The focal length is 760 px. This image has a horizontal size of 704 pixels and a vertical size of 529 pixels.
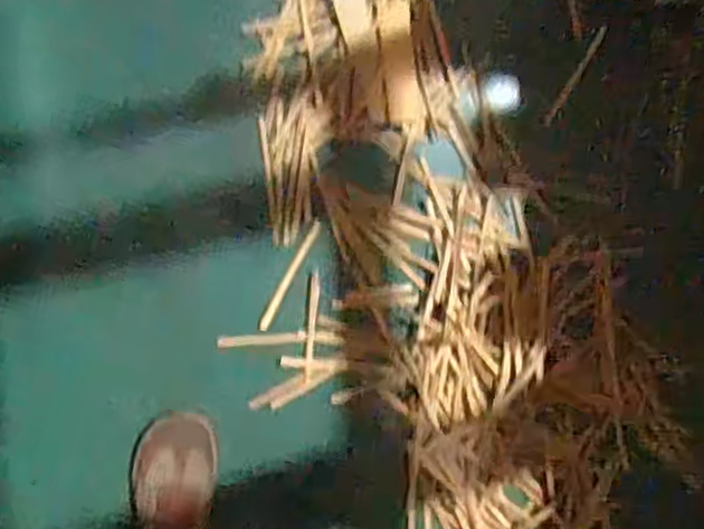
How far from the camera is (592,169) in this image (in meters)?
0.97

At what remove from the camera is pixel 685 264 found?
0.97 m

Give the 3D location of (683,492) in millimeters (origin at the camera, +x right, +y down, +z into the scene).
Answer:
(417, 287, 971)

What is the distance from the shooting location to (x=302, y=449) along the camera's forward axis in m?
0.96

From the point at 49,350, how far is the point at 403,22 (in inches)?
23.01

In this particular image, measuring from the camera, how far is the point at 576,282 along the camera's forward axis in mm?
972

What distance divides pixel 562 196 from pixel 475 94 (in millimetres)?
170

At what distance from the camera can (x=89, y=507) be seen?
2.999 feet

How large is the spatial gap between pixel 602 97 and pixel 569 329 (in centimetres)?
29.2

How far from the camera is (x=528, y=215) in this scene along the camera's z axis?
0.97 metres

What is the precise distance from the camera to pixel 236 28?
0.92 meters

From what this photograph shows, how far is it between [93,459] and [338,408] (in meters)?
0.30

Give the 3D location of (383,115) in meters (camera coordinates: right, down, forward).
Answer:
(0.039, -0.182, 0.932)

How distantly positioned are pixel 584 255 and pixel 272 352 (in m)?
0.41

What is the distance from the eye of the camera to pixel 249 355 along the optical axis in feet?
3.11

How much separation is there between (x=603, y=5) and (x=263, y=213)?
48.4 centimetres

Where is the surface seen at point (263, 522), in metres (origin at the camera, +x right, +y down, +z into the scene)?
(-0.110, 0.321, 0.954)

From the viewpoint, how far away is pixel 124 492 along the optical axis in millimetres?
924
